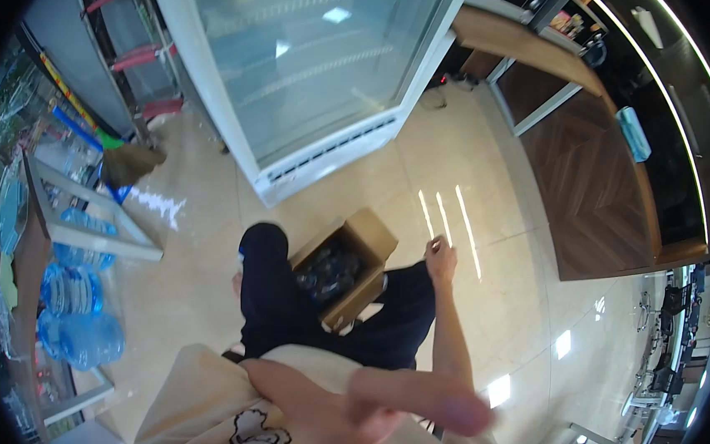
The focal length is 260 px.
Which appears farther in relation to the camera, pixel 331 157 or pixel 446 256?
pixel 331 157

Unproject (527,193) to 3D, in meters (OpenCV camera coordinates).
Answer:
(1.056, -0.181, 1.294)

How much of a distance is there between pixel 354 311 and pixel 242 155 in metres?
0.516

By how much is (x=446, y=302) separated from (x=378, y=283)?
25.4 centimetres

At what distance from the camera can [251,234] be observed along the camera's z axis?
67.8cm

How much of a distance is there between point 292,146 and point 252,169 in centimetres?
16.9

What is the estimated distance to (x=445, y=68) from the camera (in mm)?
1334

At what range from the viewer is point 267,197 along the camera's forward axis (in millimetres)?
833

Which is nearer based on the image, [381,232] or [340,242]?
[381,232]

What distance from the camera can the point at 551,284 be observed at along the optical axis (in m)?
1.189

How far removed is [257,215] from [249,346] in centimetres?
70.2

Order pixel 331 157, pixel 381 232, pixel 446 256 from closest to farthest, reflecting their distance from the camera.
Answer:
pixel 446 256
pixel 381 232
pixel 331 157

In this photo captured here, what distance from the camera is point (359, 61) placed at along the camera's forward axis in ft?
2.445

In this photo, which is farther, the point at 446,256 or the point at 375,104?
the point at 375,104

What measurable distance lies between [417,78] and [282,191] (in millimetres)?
590

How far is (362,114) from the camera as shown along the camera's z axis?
0.803 m

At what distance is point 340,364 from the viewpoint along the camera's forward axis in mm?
446

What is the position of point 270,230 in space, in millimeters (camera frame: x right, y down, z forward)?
(-239, 22, 697)

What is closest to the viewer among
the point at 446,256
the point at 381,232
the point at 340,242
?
the point at 446,256

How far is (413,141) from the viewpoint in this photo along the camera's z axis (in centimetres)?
124.8

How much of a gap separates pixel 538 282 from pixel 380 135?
4.015 ft

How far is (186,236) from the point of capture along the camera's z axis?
2.930 ft

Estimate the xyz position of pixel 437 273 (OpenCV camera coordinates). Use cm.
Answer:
(19.6, 12.1, 57.7)
